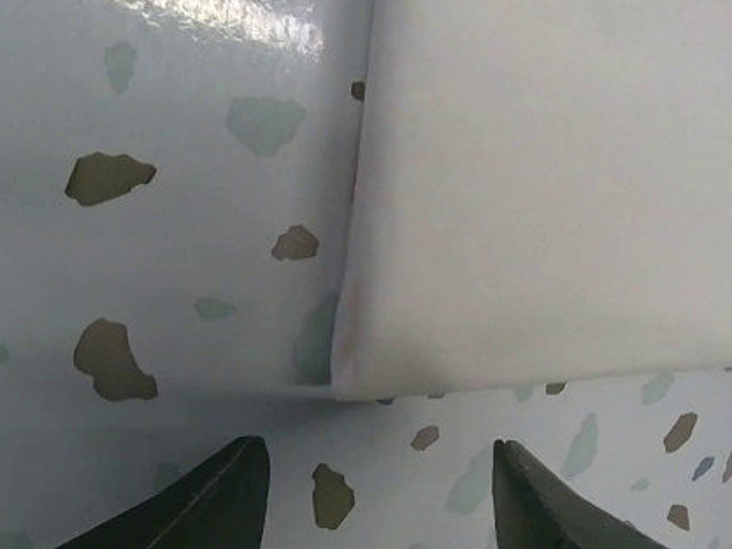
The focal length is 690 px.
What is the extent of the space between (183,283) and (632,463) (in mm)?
156

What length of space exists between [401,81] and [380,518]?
4.22 inches

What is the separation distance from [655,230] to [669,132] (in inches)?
1.00

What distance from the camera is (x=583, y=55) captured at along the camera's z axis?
0.16 metres

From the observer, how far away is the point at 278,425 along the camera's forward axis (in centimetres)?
15.5

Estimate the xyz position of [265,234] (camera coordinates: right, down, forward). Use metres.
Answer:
(-0.020, -0.008, 0.143)

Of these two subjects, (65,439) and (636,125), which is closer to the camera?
(65,439)

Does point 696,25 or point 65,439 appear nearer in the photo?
point 65,439

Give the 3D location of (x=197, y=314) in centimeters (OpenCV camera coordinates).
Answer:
(-3.4, 0.8, 14.1)

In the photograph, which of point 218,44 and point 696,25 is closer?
point 218,44

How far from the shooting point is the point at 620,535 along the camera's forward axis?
0.09 meters

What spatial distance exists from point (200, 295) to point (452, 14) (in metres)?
0.08

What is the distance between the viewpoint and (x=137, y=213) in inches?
5.18

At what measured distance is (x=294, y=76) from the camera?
5.43 inches

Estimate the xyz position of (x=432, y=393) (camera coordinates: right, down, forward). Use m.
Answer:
(0.017, 0.030, 0.170)

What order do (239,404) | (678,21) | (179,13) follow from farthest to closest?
(678,21) > (239,404) > (179,13)

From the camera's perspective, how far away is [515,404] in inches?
7.26

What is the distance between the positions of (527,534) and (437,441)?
0.08 meters

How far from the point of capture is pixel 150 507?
100 millimetres

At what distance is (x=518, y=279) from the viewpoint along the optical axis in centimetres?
16.9

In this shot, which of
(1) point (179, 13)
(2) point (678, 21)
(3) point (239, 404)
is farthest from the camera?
(2) point (678, 21)

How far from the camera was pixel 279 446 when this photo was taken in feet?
0.51

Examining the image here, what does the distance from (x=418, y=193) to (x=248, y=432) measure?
0.214 feet
